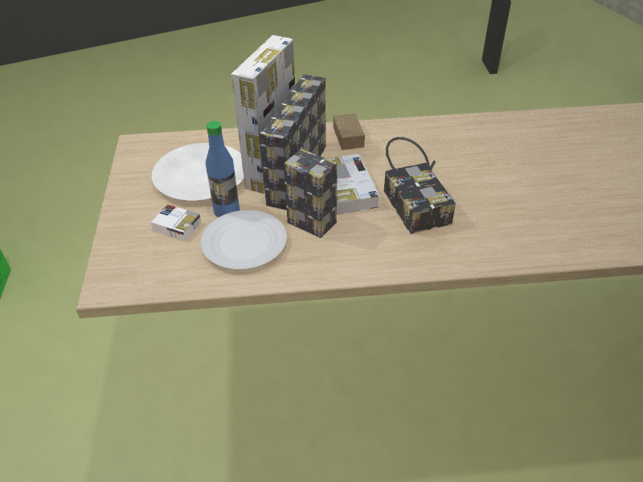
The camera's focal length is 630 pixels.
Prompt: What's the actual width across the box at (311, 192), in meters? A rough figure will do. Tell me briefly.
Response: Around 0.1 m, I'd say.

Prompt: Measure the box at (311, 192) to the plate at (189, 172), straight line. [meters] A rough figure will do. Tell me briefly.
Response: The distance is about 0.4 m.

Prompt: Measure longest side of the box at (311, 192). [meters] A rough figure will do. Tell me briefly.
Response: I'd guess 0.2 m.

Prompt: Camera-to-bottle range, in meters? A rough figure will do. Tell me briefly.
Response: The camera is 1.3 m from the bottle.

Prompt: Tell me if the bottle would slide into a 0.1 m opening without touching the sides. Reply YES or NO.
Response: YES.

